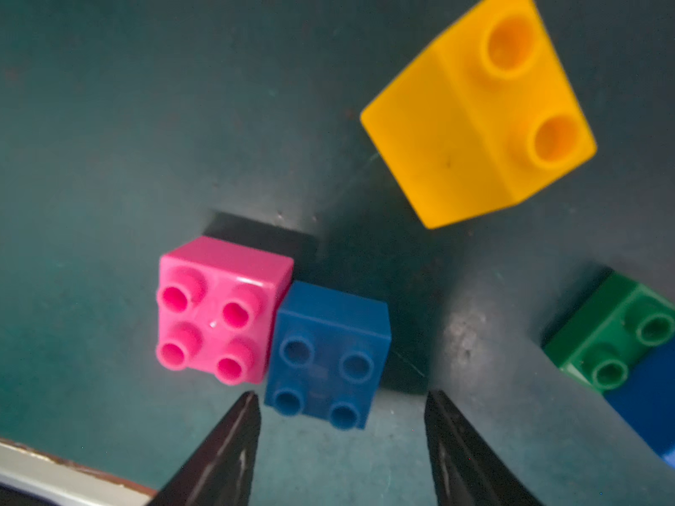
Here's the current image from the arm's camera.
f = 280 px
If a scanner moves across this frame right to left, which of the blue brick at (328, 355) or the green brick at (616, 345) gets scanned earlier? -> the green brick
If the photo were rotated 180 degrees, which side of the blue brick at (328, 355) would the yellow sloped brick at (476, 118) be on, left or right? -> left
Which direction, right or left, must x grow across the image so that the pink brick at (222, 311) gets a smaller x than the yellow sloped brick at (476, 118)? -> right
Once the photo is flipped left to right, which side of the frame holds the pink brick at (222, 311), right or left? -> right
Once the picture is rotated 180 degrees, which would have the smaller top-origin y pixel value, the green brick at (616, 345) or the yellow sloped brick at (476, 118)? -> the green brick
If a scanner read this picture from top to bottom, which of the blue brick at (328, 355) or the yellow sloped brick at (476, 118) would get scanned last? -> the blue brick
